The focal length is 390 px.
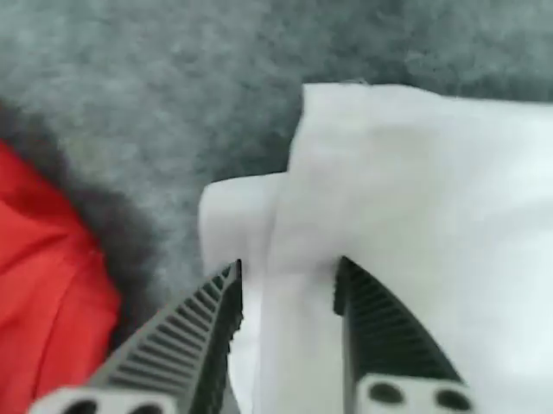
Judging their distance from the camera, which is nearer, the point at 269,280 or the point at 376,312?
the point at 376,312

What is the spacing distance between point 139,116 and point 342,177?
70mm

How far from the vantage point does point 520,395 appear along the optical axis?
0.446 ft

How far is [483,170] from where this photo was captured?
0.418ft

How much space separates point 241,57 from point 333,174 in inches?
1.90

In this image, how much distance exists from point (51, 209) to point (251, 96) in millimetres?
75

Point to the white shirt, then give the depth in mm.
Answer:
(431, 172), 131 mm

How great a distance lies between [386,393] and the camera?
7.4 centimetres

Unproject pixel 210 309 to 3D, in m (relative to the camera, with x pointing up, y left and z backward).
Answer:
(-0.028, 0.015, -0.105)

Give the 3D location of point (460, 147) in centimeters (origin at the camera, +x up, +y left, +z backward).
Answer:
(1.8, -6.2, -12.8)

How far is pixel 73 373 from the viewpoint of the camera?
12.3 centimetres

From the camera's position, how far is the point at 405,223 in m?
0.135

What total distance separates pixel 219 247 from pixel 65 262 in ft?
0.162

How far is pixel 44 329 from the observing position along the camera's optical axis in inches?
4.82

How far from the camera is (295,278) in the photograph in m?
0.141

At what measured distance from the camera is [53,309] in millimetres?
123
